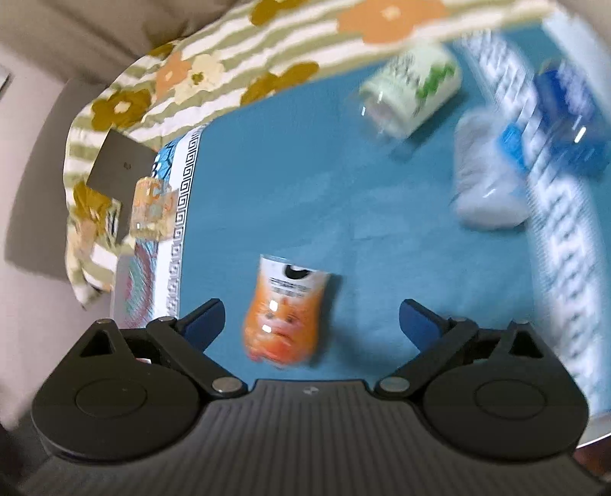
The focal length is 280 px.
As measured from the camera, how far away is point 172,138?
0.816 meters

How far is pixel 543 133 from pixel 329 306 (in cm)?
26.4

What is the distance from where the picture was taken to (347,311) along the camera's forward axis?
0.782 ft

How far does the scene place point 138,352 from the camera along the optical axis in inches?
3.06

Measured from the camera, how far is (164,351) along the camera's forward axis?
6.9cm

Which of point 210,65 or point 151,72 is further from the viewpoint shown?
point 151,72

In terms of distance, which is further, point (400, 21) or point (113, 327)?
point (400, 21)

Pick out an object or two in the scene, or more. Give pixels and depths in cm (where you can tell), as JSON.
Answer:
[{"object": "white cup", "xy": [485, 179], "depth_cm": 15.6}, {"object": "blue cup", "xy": [569, 118]}, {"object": "green-label cup", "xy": [410, 90], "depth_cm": 20.1}]

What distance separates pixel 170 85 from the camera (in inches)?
37.21

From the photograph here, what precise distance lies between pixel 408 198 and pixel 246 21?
3.257 feet

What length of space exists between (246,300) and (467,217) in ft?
0.734

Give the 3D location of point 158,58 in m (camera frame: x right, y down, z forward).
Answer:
(-0.778, -0.918, 1.100)

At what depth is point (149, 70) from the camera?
1079 mm

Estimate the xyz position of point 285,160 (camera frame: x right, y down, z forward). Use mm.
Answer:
(-27, -86, 313)

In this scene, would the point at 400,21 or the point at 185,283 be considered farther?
the point at 400,21

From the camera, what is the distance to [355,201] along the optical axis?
26.1cm

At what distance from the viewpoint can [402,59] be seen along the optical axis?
0.206m

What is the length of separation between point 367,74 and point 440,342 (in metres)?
0.321
